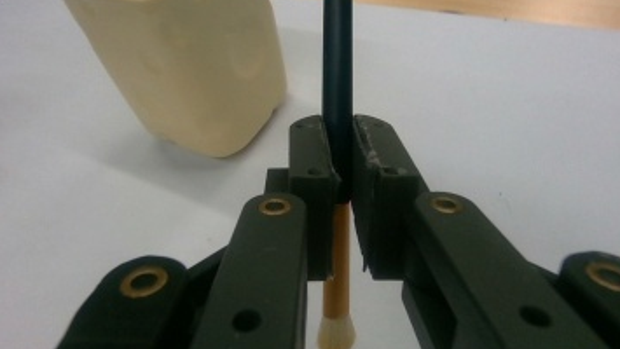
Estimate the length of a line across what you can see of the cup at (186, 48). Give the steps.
Physical size: about 9.9 cm
Edge pixels: (104, 65), (275, 31)
Apparent size = sqrt((275 - 104)^2 + (65 - 31)^2) = 174 px
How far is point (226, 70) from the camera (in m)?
0.20
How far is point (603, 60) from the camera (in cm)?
26.1
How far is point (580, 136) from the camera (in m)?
0.22
